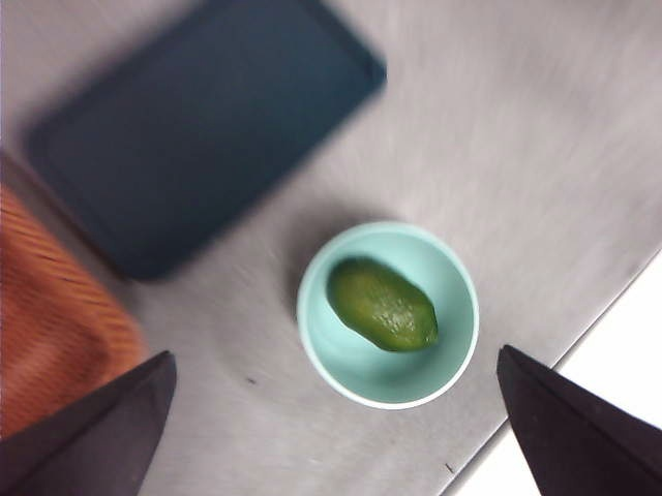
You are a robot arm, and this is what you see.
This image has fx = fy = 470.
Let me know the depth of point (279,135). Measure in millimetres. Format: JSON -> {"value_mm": 392}
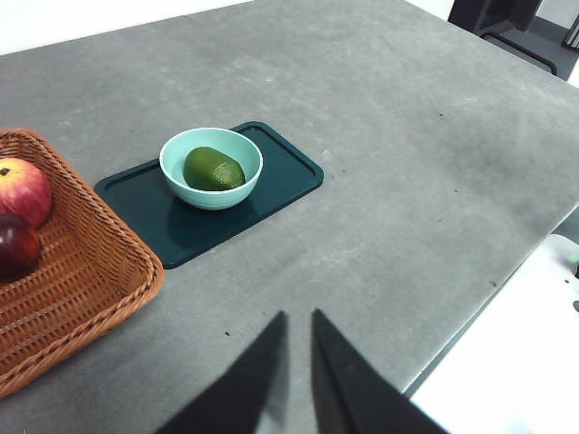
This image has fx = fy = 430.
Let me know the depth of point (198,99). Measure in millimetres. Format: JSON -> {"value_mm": 705}
